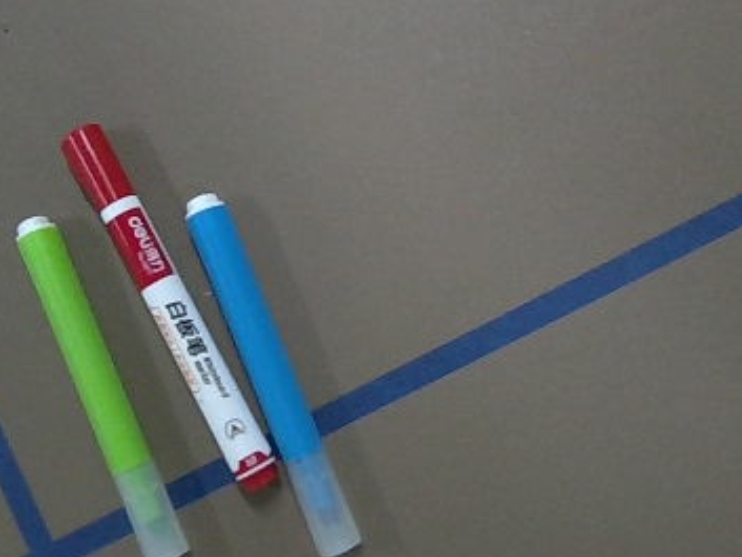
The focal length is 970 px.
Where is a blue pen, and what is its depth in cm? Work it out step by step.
Position in the image: (211, 221)
Endpoints: (200, 197), (342, 552)
Size in the image = sqrt((342 - 200)^2 + (552 - 197)^2) = 382 px
True size ≈ 13.5 cm
Depth = focal length * true size / size in the image = 970 * 13.5 / 382 = 34.3 cm
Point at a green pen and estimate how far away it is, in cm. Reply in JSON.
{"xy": [43, 246], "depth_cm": 34.5}
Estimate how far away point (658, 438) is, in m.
0.34
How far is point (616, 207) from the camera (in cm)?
34.4
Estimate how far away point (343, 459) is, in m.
0.34
